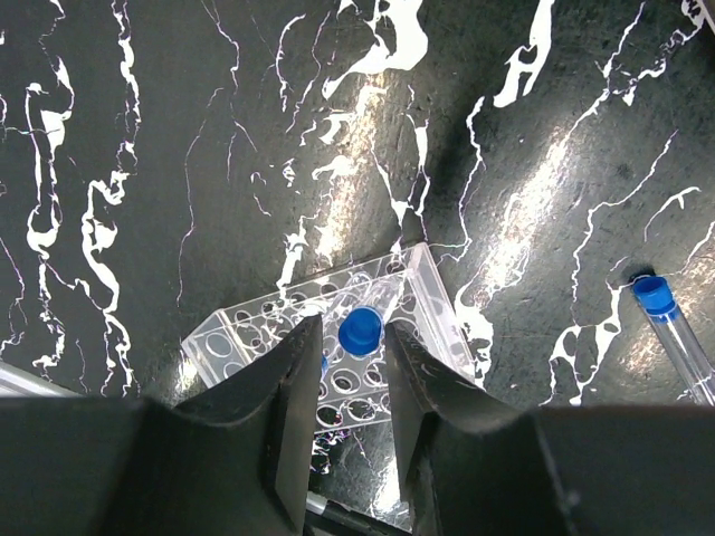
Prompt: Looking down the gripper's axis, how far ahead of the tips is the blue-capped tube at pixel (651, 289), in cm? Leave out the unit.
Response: 3.3

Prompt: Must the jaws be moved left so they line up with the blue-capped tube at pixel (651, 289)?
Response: no

